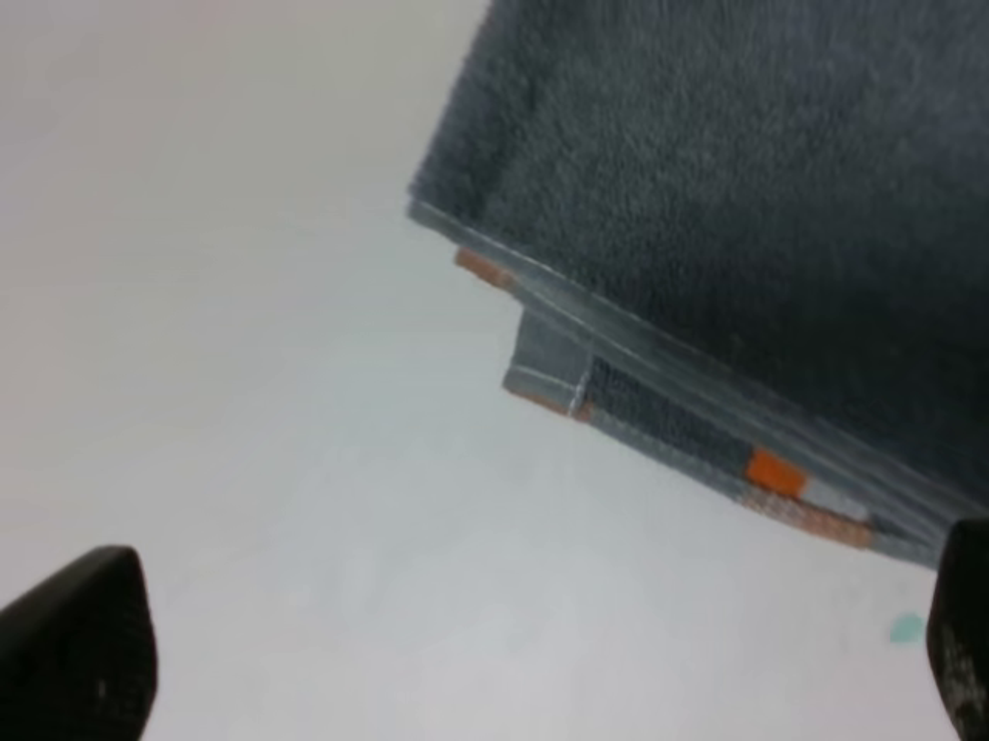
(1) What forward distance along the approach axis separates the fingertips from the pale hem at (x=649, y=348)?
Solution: approx. 66 millimeters
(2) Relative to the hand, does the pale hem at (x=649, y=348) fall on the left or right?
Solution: right
